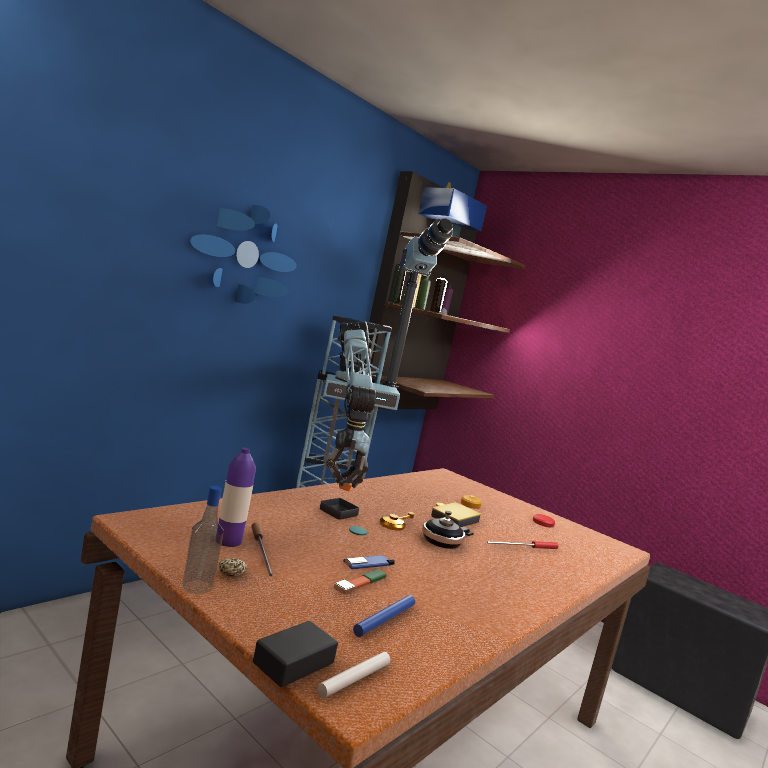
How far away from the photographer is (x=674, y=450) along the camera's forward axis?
3052 millimetres

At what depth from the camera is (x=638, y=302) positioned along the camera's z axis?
319.2cm

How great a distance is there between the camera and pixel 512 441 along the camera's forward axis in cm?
364.5

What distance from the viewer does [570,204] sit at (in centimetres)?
345.8

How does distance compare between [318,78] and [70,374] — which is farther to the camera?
[318,78]

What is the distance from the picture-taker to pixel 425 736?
1130 millimetres

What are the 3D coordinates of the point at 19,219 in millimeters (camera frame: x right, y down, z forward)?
(-1235, -557, 1984)

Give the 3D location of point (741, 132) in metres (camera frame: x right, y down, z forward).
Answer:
(1.469, -1.034, 2.407)

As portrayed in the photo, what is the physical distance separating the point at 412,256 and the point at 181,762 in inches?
85.01

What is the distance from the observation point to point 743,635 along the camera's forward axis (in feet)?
7.994

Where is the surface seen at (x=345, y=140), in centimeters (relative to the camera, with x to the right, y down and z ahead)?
(-19.4, -122.9, 295.5)

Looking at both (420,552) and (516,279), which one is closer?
(420,552)

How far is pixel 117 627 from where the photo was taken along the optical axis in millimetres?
2316

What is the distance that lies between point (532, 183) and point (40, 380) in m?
2.899

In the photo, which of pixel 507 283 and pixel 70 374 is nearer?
pixel 70 374

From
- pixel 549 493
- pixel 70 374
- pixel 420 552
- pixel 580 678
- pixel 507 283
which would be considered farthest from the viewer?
pixel 507 283

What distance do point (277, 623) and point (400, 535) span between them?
701 mm

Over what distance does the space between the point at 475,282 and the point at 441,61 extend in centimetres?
167.5

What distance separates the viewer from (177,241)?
2.422 m

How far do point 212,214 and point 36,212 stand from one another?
2.261 feet

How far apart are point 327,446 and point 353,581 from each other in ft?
4.936

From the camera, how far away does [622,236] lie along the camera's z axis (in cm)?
325.9

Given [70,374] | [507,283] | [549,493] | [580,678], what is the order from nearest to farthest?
[70,374] → [580,678] → [549,493] → [507,283]
